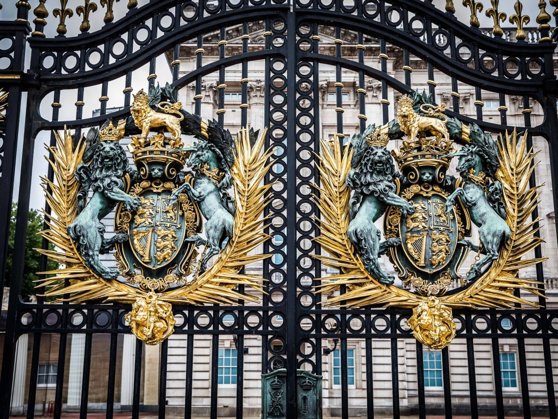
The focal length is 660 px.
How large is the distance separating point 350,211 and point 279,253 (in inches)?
36.3

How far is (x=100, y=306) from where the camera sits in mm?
7204

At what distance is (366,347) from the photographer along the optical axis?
7.00m

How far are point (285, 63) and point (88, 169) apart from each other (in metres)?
2.67

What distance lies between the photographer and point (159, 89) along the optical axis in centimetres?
771

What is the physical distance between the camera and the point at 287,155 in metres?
7.58

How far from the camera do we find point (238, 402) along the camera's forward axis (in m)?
6.94

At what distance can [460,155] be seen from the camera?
7471 mm

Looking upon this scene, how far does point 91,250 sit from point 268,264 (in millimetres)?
1953

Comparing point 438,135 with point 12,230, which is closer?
point 438,135

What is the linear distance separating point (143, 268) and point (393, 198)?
9.41 feet

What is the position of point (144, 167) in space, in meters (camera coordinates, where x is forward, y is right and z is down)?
(7.45, -1.53, -0.48)

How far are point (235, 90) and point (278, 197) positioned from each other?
10.1 m

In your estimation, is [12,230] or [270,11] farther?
[12,230]

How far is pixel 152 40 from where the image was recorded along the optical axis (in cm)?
807

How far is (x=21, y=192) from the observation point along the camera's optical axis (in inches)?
297

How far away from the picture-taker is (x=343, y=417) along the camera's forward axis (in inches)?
275

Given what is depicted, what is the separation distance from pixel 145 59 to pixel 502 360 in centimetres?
1567

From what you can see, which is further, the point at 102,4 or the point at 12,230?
the point at 12,230

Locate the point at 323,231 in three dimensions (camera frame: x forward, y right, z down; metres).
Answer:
(7.35, 0.50, 0.24)

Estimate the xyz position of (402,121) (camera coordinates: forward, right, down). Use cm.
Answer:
(763, 144, -102)
